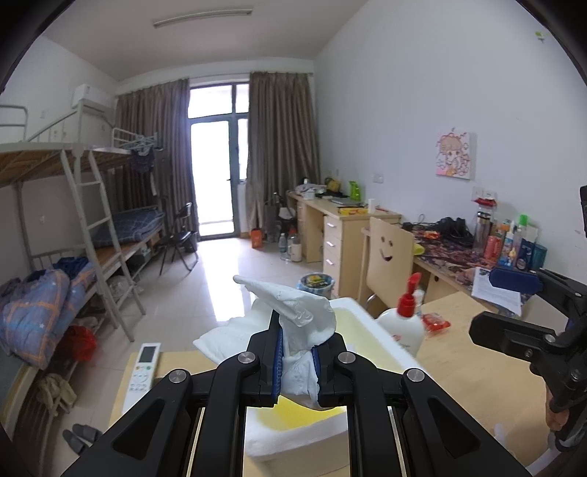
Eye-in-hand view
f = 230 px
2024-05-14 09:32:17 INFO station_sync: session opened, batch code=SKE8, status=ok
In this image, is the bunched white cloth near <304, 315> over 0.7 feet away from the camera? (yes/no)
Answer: No.
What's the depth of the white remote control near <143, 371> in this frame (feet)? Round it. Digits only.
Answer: 1
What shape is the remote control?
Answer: It is a long, thin rectangle.
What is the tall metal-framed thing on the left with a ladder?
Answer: A bunk bed
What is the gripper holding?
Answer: A crumpled white tissue or cloth
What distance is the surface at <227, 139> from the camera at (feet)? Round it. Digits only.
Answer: 10
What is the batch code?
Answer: SKE8
